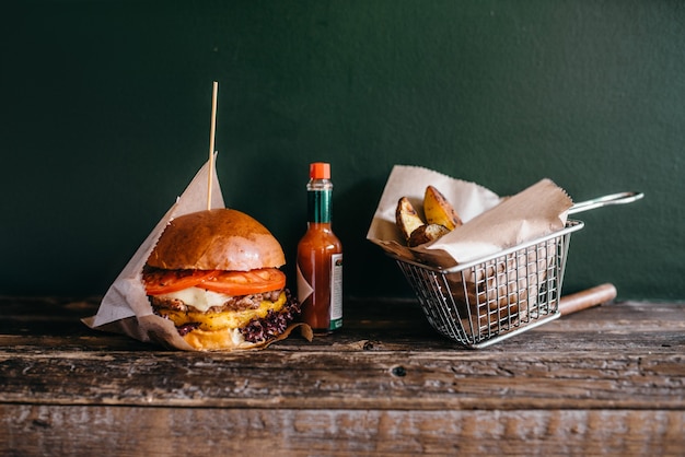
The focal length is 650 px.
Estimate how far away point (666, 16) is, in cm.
59.8
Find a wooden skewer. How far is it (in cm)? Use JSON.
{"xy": [211, 142], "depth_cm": 52.9}
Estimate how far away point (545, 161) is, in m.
0.611
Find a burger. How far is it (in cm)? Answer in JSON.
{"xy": [220, 281], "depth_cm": 47.8}
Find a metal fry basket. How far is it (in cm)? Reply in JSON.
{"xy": [495, 290], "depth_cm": 46.9}
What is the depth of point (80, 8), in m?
0.605
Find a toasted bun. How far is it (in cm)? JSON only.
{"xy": [217, 243], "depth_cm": 48.2}
